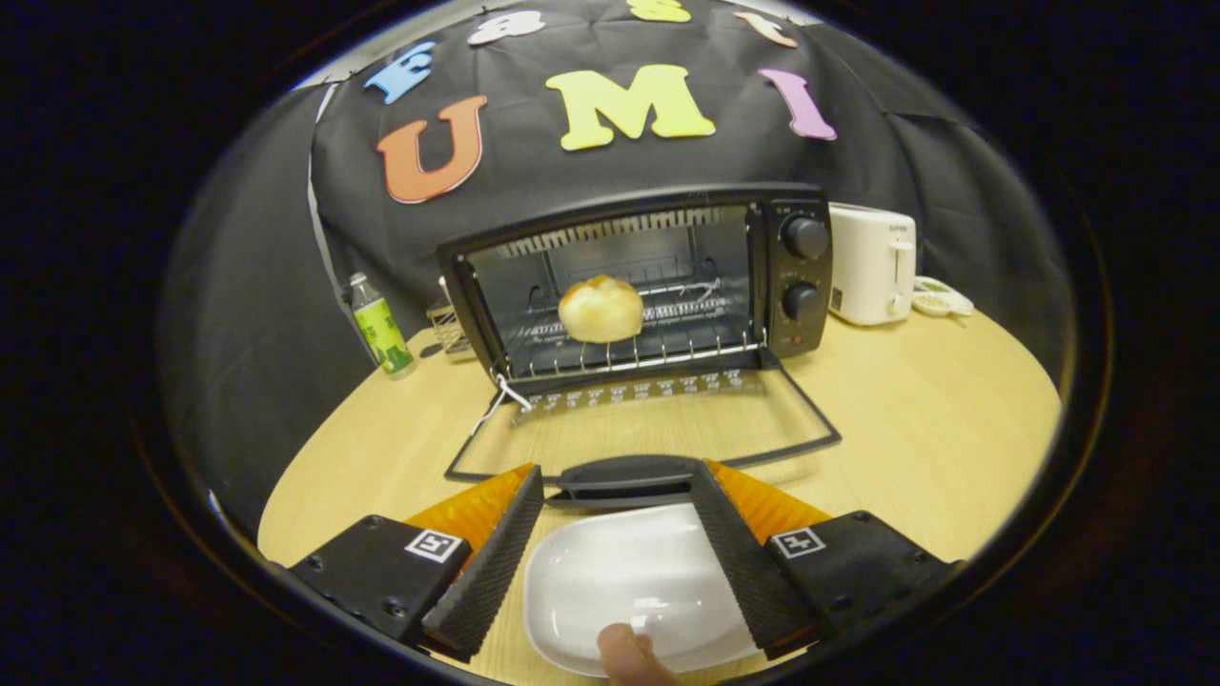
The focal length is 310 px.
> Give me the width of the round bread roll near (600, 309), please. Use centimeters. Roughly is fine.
7 cm
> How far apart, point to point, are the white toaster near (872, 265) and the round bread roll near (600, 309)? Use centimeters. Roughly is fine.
30 cm
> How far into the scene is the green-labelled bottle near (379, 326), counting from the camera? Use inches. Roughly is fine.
15 in
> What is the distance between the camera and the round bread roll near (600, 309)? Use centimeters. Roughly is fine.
24 cm
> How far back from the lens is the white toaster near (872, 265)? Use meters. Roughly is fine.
0.24 m
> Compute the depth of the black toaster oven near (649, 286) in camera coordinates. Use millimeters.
431 mm
